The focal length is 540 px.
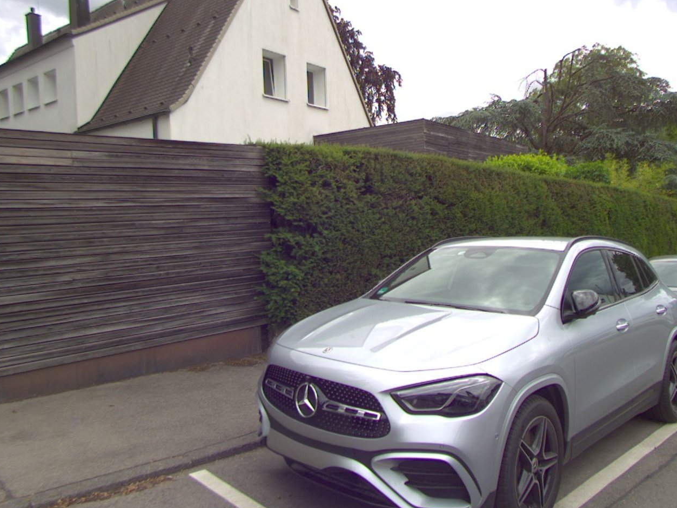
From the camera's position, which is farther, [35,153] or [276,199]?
[276,199]

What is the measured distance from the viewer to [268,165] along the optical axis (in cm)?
634

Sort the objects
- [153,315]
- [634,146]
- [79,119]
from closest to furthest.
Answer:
[153,315]
[79,119]
[634,146]

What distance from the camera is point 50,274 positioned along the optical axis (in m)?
4.82

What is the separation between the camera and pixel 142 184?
5.34 metres

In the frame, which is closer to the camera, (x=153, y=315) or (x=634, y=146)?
(x=153, y=315)

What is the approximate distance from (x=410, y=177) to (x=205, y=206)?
9.87 ft

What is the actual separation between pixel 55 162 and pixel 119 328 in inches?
64.0

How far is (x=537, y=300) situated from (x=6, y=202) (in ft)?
14.2

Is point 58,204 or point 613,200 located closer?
point 58,204

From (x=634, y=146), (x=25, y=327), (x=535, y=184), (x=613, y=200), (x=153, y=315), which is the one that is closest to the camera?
(x=25, y=327)

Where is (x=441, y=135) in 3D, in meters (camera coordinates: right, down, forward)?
(2.97, -3.28, 15.52)

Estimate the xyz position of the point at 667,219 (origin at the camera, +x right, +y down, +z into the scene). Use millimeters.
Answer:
(8954, -910, 14848)

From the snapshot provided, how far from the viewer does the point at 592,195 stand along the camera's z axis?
11.6 meters

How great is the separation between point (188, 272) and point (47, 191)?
1596 millimetres

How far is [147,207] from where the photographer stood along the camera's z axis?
17.8 feet

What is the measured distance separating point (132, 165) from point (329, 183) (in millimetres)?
2361

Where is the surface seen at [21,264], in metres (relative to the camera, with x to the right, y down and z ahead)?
(-2.79, 0.09, 4.65)

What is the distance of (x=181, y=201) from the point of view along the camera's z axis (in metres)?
5.61

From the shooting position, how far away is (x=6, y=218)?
4.53 meters

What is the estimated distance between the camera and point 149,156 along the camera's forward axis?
17.7 feet

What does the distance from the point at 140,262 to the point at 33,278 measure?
99 cm

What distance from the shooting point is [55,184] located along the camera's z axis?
4.82 meters
